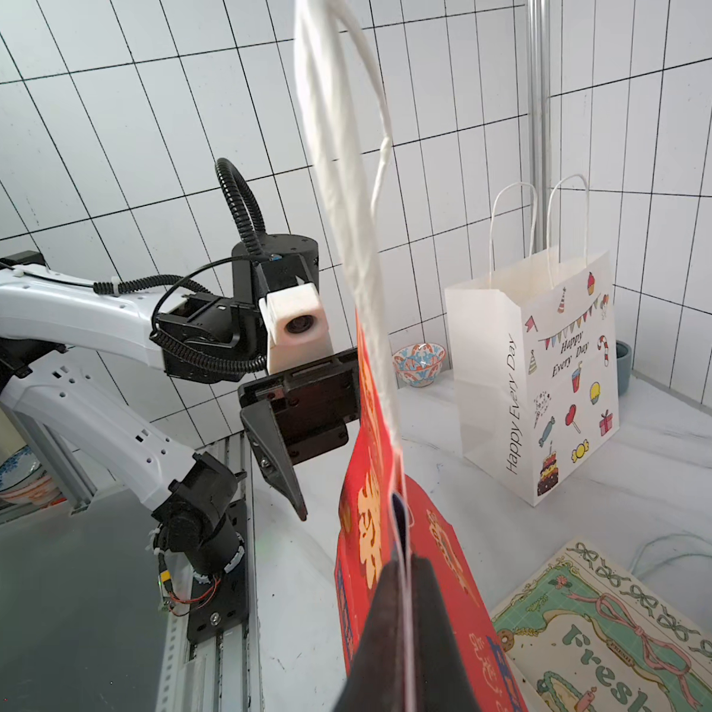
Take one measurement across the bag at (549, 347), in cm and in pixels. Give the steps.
Physical size ~ 22.8 cm
Endpoints: (456, 358), (614, 340)
Size in the image = sqrt((614 - 456)**2 + (358 - 340)**2) = 159 px
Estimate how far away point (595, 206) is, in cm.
73.8
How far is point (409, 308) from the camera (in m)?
0.85
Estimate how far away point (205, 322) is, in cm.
35.7
